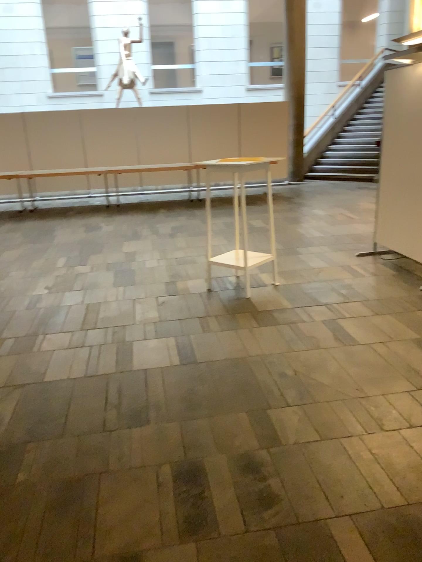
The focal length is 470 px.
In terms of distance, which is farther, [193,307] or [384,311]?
[193,307]

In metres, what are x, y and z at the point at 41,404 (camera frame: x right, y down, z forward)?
(-0.98, 0.72, 2.69)

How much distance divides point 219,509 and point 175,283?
293cm

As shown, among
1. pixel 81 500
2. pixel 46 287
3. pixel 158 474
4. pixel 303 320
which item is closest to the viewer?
pixel 81 500

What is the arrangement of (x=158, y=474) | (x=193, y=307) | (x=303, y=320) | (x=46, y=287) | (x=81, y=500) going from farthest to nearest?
(x=46, y=287)
(x=193, y=307)
(x=303, y=320)
(x=158, y=474)
(x=81, y=500)

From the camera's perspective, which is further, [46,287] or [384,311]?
[46,287]

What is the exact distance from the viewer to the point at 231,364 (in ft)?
9.94

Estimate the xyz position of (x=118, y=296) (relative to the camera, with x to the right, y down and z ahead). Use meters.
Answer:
(-0.87, 0.16, 4.39)

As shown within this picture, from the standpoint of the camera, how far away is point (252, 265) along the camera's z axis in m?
4.97

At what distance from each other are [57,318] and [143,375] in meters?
1.33

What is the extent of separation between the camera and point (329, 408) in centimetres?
252

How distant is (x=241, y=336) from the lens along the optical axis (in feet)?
11.3

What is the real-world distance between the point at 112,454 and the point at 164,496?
15.6 inches

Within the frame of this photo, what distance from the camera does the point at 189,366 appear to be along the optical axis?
303 centimetres

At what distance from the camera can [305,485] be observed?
2006 mm

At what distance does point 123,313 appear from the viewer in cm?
397

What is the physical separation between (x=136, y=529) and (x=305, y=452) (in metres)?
0.84

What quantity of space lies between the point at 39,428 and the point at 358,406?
170cm

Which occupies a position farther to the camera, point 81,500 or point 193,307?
point 193,307

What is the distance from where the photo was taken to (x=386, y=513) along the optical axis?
6.05ft

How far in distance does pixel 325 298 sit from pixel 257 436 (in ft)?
6.55

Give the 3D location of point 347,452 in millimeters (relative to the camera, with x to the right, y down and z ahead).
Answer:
(633, 809, 2191)

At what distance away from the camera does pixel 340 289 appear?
4250 millimetres
